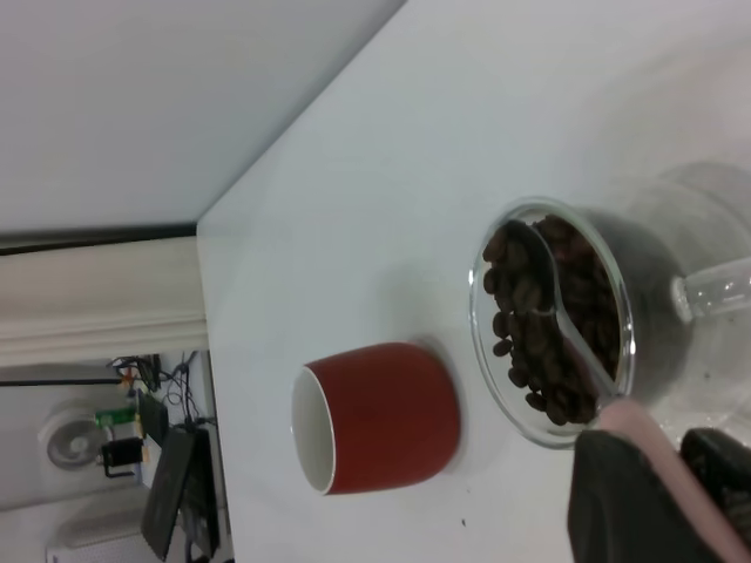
Give me the width of the red cup at (373, 409), please. Roughly is fine.
Close to 11 centimeters.

